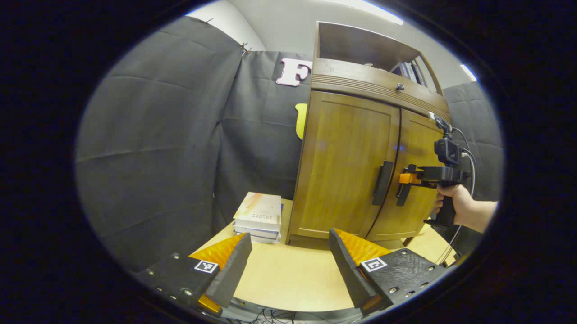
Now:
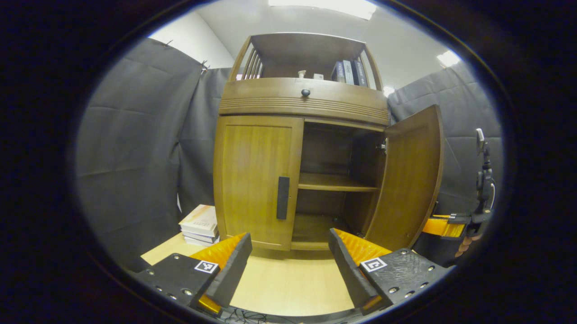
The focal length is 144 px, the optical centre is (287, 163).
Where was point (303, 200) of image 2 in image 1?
hidden
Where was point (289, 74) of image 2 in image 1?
hidden
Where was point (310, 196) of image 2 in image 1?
hidden
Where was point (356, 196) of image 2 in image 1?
hidden
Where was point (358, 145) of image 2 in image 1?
hidden
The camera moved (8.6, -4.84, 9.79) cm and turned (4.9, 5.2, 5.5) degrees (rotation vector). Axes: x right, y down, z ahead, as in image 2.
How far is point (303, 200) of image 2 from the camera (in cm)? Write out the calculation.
In image 1: hidden, so can't triangulate
Depth ≈ 82.7 cm
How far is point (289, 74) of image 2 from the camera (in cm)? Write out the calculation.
In image 1: hidden, so can't triangulate
Depth ≈ 73.9 cm
